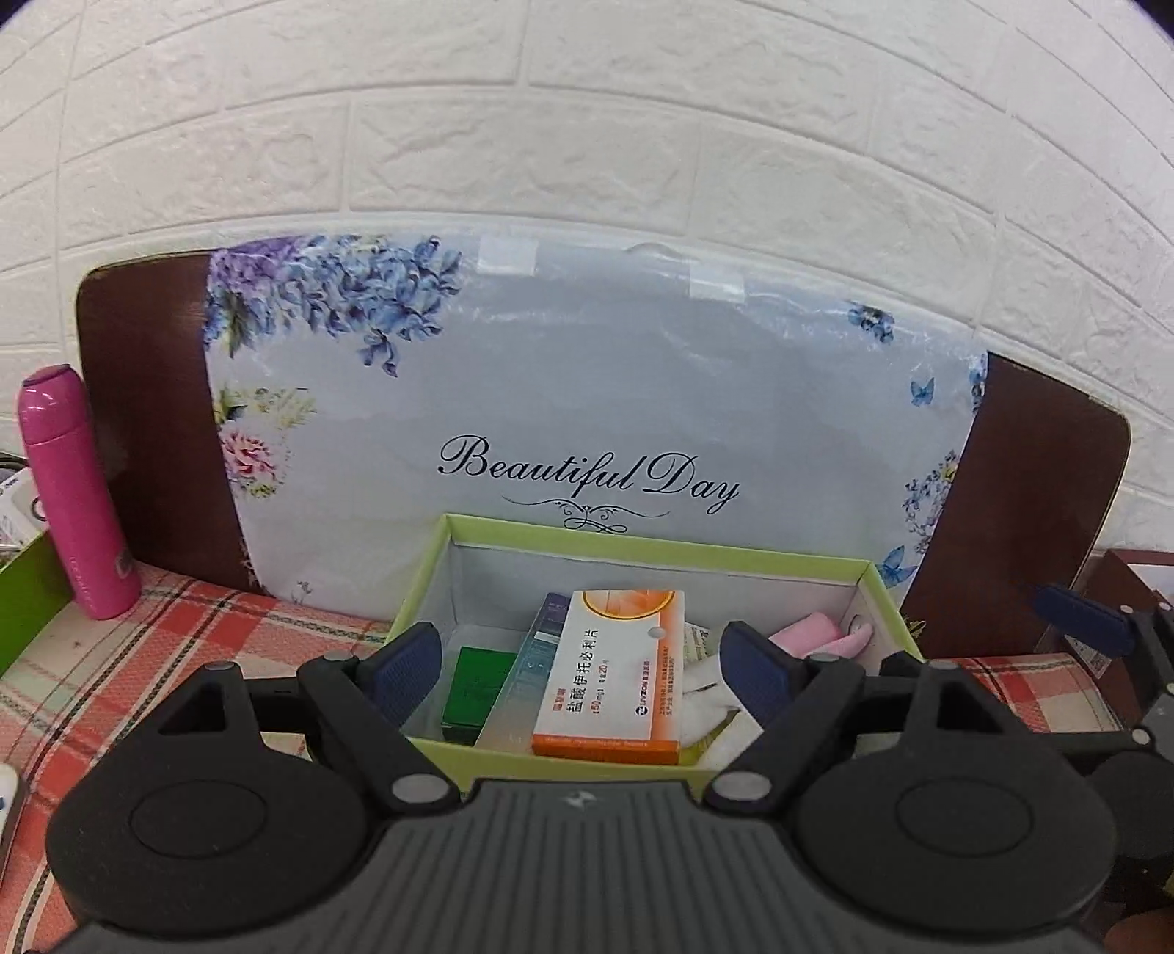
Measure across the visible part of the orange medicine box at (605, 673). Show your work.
Real span ~ 6.2 cm
Edges: (551, 671), (680, 678)
Span in the image = sqrt((680 - 551)**2 + (678 - 671)**2) = 129 px
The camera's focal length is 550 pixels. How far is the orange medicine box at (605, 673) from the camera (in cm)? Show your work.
Distance = focal length * real span / span in the image = 550 * 6.2 / 129 = 26.4 cm
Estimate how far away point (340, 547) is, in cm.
34.2
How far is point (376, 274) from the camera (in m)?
0.257
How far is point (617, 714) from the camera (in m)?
0.229
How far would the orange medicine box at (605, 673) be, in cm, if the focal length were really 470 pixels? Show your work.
Distance = focal length * real span / span in the image = 470 * 6.2 / 129 = 22.6 cm
